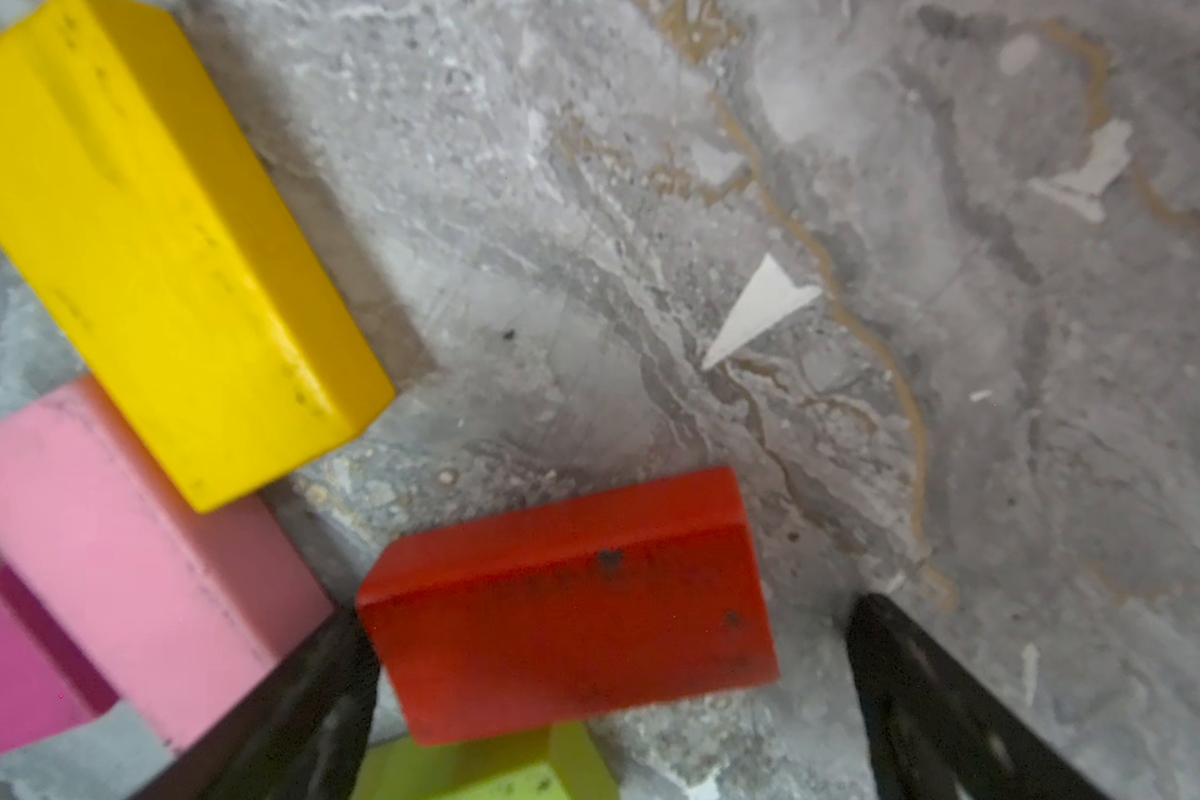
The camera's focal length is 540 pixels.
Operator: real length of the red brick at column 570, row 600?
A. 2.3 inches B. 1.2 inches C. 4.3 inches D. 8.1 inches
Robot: A
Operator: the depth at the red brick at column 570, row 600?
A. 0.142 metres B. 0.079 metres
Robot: B
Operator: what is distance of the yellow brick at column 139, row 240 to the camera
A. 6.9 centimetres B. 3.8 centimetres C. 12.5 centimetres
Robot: A
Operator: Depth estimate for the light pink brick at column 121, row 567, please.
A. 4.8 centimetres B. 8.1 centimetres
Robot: B
